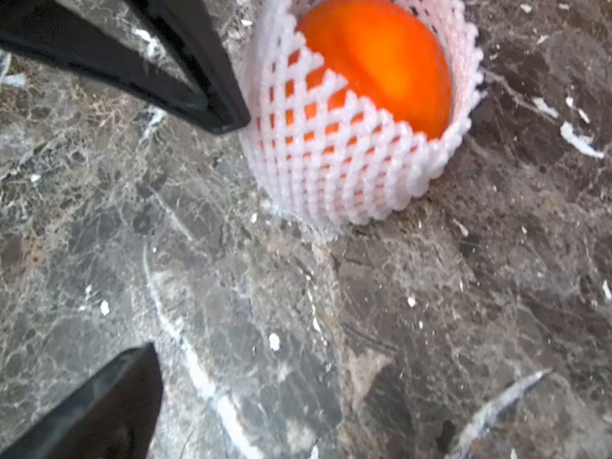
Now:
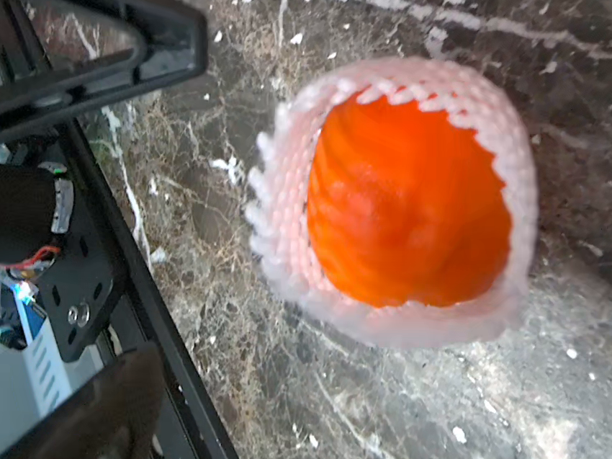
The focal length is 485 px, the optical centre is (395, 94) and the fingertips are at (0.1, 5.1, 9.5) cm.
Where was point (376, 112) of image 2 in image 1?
[378, 4]
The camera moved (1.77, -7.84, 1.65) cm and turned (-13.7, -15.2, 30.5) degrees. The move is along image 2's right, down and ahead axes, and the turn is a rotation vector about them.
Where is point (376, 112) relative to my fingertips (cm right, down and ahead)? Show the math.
Match in image 1: (378, 4)
Lens distortion: small
Corrected for the turn = (378, 4) rotated by (13.7, 15.2, -30.5) degrees = (426, -133)
Parallax in y = -133 - 112 = -245 px
Pixels from centre = -133 - 94 = -227 px
Depth = (focal length * move down - pixels from centre * move ahead) / parallax = (485 * (-7.84) - (-227) * 1.65) / (-245) = (-3802.4 - (-374.55)) / (-245) = -3427.85 / (-245) = 14.0 cm
Right of the camera = (x - centre x) * depth / focal length = (376 - 395) * 14.0 / 485 = -0.5 cm
Down from the camera = (y - centre y) * depth / focal length = (112 - 94) * 14.0 / 485 = 0.5 cm
From the fingertips = (right, down, depth) - fingertips = (-0.5, 0.5, 14.0) - (0.1, 5.1, 9.5) = (-0.6, -4.6, 4.5) cm
Between the fingers? no
